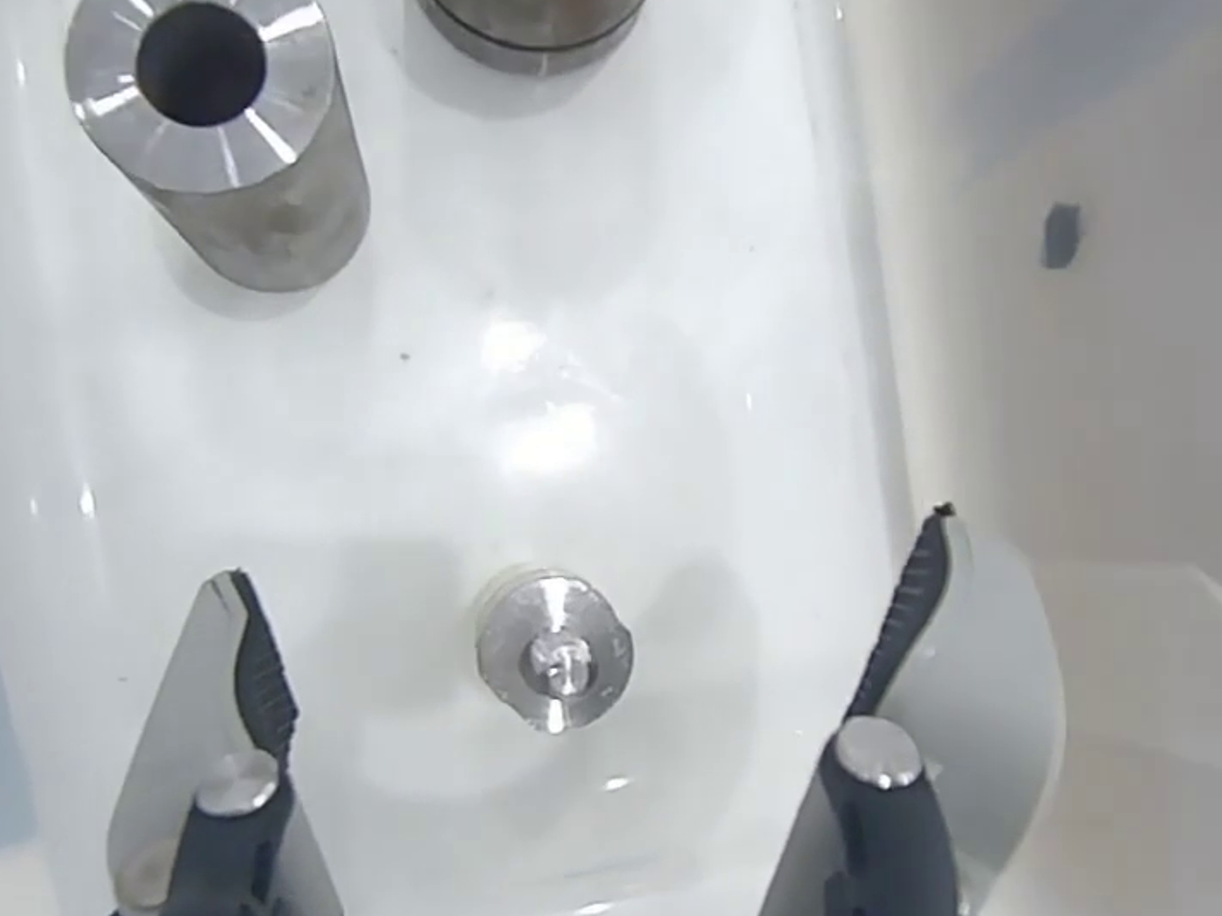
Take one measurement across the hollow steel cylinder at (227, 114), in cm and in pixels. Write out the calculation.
Physical size ≈ 3.6 cm
Opposite edges: (143, 194), (326, 21)
Apparent size = sqrt((326 - 143)^2 + (194 - 21)^2) = 252 px
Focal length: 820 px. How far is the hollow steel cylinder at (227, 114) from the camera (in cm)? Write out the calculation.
Depth = focal length * physical size / apparent size = 820 * 3.6 / 252 = 11.7 cm
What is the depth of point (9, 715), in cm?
16.2
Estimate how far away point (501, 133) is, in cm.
17.0
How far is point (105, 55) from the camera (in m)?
0.112
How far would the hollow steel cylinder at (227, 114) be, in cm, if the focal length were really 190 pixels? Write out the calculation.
Depth = focal length * physical size / apparent size = 190 * 3.6 / 252 = 2.7 cm
